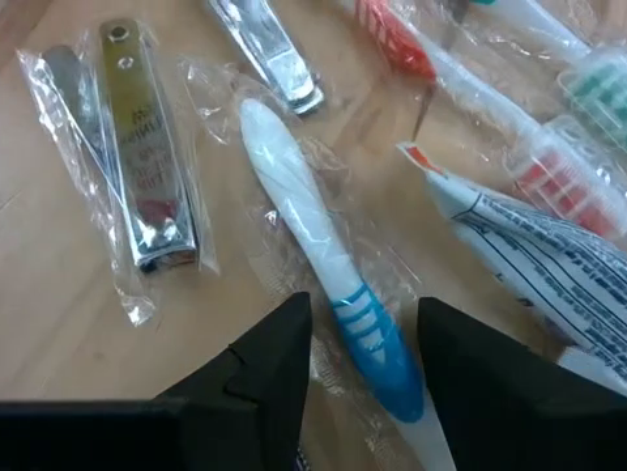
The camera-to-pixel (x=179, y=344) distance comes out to 4.3 inches.
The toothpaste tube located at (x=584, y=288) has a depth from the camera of 3.7 inches.
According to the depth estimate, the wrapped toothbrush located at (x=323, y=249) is 4.3 inches from the camera.
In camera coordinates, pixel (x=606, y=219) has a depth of 4.4 inches.
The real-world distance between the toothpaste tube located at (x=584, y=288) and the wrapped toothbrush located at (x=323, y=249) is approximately 2.4 inches.
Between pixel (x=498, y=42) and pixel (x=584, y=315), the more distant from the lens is pixel (x=498, y=42).
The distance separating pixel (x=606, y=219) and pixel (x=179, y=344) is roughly 4.7 inches.
